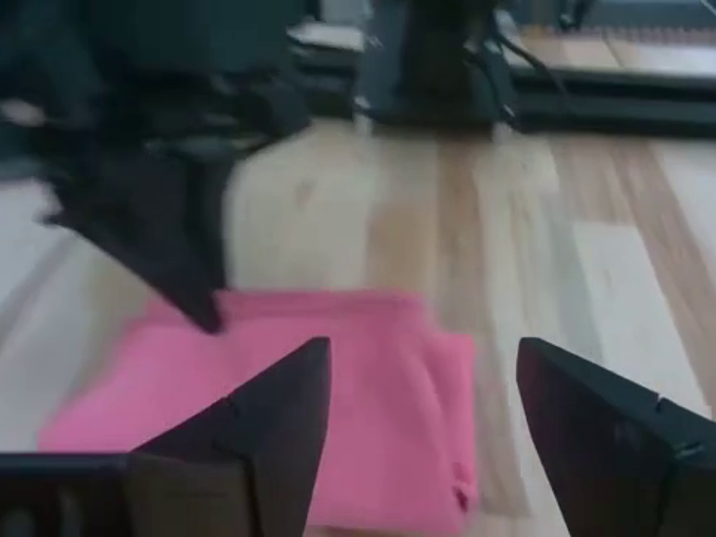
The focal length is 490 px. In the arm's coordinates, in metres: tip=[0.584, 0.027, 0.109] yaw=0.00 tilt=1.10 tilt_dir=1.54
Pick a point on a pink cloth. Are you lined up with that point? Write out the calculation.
Pink cloth: at (396, 485)
Where the gripper would land if lowered vertically: (394, 501)
Offset right in the picture ≈ 0.000 m
Offset up in the picture ≈ 0.006 m
Picture right, in the arm's axes = (cos(yaw), sin(yaw)) = (cos(0.00), sin(0.00)) = (1.000, 0.000)
Picture up, in the arm's axes = (-sin(yaw), cos(yaw)) = (0.000, 1.000)
Move = offset right × picture right + offset up × picture up = 0.000 × (1.000, 0.000) + 0.006 × (0.000, 1.000) = (0.000, 0.006) m
Target = tip + move = (0.584, 0.027) + (0.000, 0.006) = (0.584, 0.033) m
Distance to move = √(0.000² + 0.006²) = 0.006 m
Lined up (within 0.02 m)? 0.006 < 0.02, so yes
